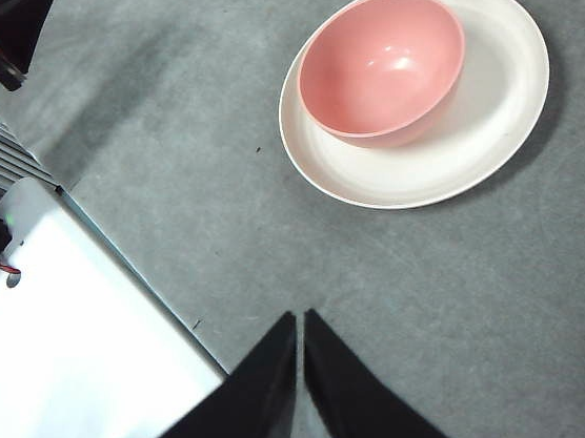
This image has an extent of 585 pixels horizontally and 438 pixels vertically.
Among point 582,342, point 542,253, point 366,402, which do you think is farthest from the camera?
point 542,253

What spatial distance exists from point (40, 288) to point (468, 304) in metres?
0.39

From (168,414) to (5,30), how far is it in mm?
338

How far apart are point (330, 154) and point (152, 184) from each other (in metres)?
0.18

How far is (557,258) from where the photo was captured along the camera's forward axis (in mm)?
297

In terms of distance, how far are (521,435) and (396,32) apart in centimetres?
28.9

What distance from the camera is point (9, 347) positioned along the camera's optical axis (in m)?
0.45

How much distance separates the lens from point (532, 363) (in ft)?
0.93

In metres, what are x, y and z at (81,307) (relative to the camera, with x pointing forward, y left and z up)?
(0.435, 0.191, -0.080)

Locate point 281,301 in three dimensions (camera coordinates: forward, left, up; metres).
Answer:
(0.360, 0.008, -0.063)

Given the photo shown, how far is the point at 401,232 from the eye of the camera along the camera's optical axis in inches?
13.53

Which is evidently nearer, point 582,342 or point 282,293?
point 582,342

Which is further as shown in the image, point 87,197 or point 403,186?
point 87,197

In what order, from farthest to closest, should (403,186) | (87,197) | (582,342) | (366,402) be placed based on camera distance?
(87,197) → (403,186) → (582,342) → (366,402)

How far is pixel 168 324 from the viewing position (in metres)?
0.39

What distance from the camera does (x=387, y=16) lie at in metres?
0.36

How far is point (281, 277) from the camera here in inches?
14.46

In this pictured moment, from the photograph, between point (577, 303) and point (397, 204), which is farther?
point (397, 204)

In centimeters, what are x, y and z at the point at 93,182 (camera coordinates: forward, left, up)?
(48.5, 20.2, 3.8)

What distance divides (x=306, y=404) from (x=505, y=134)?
9.10 inches

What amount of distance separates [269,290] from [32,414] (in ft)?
0.79

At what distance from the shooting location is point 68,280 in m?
0.45

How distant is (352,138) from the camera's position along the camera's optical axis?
1.063ft
